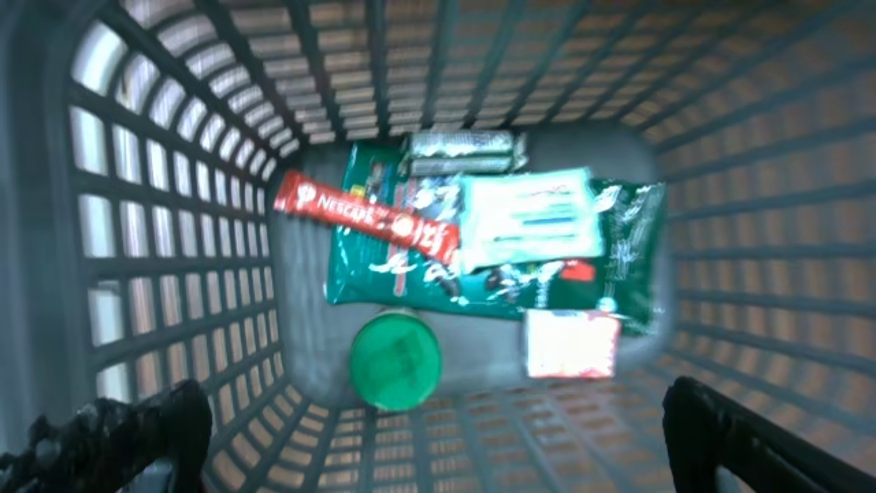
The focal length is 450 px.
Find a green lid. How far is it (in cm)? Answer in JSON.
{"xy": [397, 351], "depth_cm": 31.1}
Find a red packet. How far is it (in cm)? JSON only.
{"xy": [311, 199], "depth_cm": 36.8}
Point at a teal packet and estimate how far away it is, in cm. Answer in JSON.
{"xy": [385, 274], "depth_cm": 37.8}
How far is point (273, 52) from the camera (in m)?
0.24
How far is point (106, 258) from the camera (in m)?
0.18
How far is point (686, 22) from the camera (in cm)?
25.7
